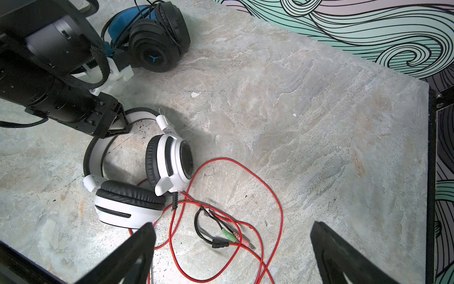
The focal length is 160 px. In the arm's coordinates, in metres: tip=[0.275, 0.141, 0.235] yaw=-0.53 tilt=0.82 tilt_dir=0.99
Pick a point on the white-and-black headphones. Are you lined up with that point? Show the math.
White-and-black headphones: at (169, 160)
Spot straight below the gripper: (226, 211)
Offset right in the picture ≈ -0.090 m
Offset up in the picture ≈ 0.074 m
Picture right, in the arm's axes = (cos(yaw), sin(yaw)) = (cos(-0.53), sin(-0.53)) = (0.863, -0.506)
Picture up, in the arm's axes = (-sin(yaw), cos(yaw)) = (0.506, 0.863)
Move = offset right × picture right + offset up × picture up = -0.090 × (0.863, -0.506) + 0.074 × (0.506, 0.863) = (-0.040, 0.109) m
Target = tip + move = (0.275, 0.141) + (-0.040, 0.109) = (0.235, 0.250) m
Distance to move = √((-0.040)² + 0.109²) = 0.116 m
Lined up (within 0.02 m)? 0.116 ≥ 0.02, so no
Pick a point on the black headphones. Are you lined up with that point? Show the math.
Black headphones: at (157, 41)
Spot straight below the gripper: (226, 211)
Offset right in the picture ≈ -0.145 m
Offset up in the picture ≈ 0.309 m
Picture right, in the arm's axes = (cos(yaw), sin(yaw)) = (cos(-0.53), sin(-0.53)) = (0.863, -0.506)
Picture up, in the arm's axes = (-sin(yaw), cos(yaw)) = (0.506, 0.863)
Move = offset right × picture right + offset up × picture up = -0.145 × (0.863, -0.506) + 0.309 × (0.506, 0.863) = (0.031, 0.340) m
Target = tip + move = (0.275, 0.141) + (0.031, 0.340) = (0.306, 0.481) m
Distance to move = √(0.031² + 0.340²) = 0.341 m
Lined up (within 0.02 m)? 0.341 ≥ 0.02, so no
